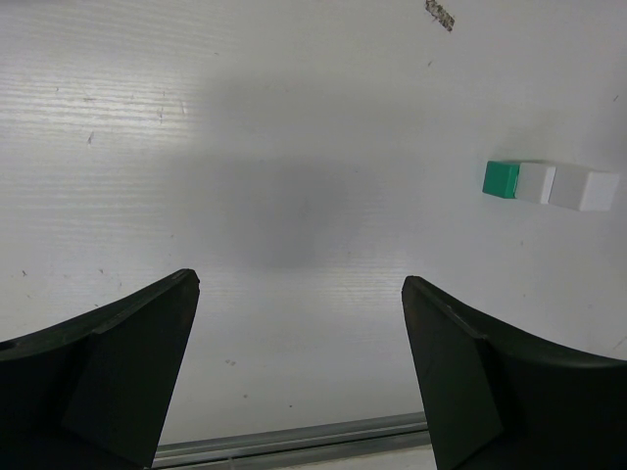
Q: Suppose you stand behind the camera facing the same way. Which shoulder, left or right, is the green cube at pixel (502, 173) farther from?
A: Left
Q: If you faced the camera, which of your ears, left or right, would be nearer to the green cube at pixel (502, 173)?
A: Left
